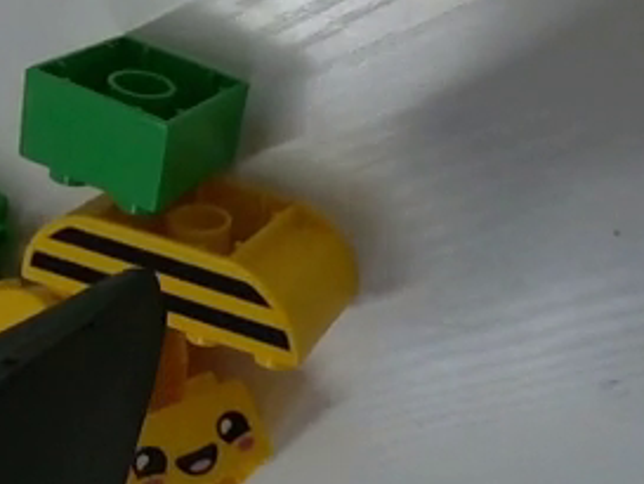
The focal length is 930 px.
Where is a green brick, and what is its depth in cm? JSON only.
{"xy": [133, 121], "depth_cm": 17.0}
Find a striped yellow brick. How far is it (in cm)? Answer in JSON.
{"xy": [194, 277], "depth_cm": 17.9}
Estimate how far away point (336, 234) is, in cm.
20.0
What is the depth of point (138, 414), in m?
0.14
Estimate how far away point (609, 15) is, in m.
0.17
